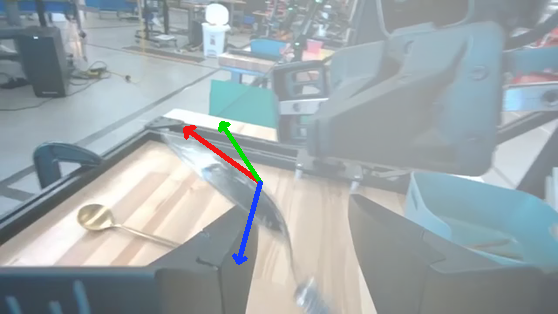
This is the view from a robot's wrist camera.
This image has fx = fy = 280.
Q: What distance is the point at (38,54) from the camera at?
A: 272 centimetres
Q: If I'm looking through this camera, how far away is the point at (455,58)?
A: 11 centimetres
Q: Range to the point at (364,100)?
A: 10 centimetres
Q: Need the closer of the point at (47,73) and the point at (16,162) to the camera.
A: the point at (16,162)
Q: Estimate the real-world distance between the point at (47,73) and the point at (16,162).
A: 145 centimetres
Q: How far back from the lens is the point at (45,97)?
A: 280 centimetres
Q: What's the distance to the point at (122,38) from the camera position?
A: 514 centimetres
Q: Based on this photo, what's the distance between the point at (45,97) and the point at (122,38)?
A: 288 centimetres
